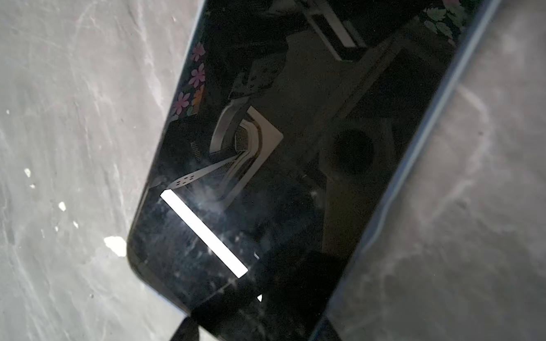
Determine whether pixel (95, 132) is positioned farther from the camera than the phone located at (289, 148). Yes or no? yes
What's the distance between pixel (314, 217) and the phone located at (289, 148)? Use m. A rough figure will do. 0.02 m
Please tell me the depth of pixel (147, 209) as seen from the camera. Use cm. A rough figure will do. 9 cm
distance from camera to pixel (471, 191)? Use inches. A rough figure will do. 3 in
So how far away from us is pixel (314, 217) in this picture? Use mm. 81 mm
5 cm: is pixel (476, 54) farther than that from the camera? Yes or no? yes
